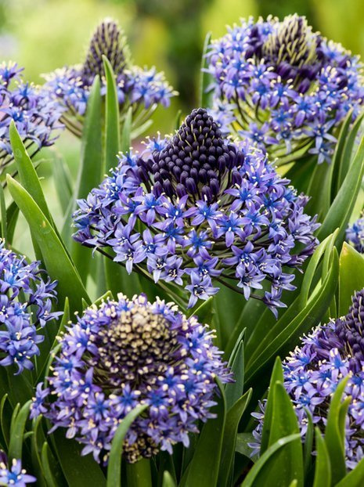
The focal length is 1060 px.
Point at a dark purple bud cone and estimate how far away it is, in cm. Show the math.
Pixel: (195, 160)
Opposite edges: (168, 196), (218, 128)
Size in the image = √((218 − 168)² + (196 − 128)²) = 84 px
Physical size ≈ 4.9 cm
Depth = focal length × physical size ÷ size in the image = 1060 × 4.9 ÷ 84 = 61.8 cm
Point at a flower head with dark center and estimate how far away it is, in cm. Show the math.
Pixel: (200, 216)
Opposite edges: (92, 192), (315, 239)
Size in the image = √((315 − 92)² + (239 − 192)²) = 228 px
Physical size ≈ 13.4 cm
Depth = focal length × physical size ÷ size in the image = 1060 × 13.4 ÷ 228 = 62.3 cm
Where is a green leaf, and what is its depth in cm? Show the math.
Pixel: (87, 171)
Opposite edges: (82, 279), (98, 76)
Size in the image = √((98 − 82)² + (279 − 76)²) = 204 px
Physical size ≈ 14.9 cm
Depth = focal length × physical size ÷ size in the image = 1060 × 14.9 ÷ 204 = 77.4 cm
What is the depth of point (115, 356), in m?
0.531
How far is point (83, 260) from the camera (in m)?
0.766
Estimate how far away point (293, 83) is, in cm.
76.5
